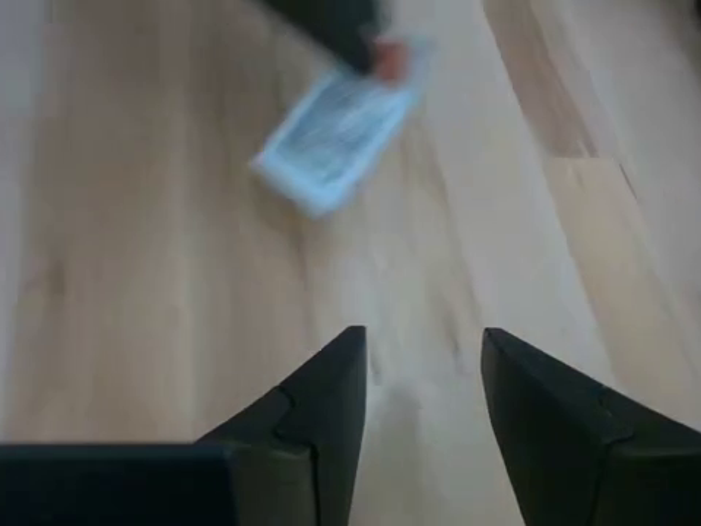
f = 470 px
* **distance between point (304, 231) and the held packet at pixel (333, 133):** 3.6 centimetres
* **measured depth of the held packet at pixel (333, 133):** 13.1 centimetres
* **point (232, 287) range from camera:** 14.2 centimetres
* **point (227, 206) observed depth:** 15.2 centimetres
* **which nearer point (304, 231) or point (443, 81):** point (304, 231)
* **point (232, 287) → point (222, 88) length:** 7.5 centimetres
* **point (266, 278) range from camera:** 14.5 centimetres
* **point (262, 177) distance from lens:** 15.9 centimetres
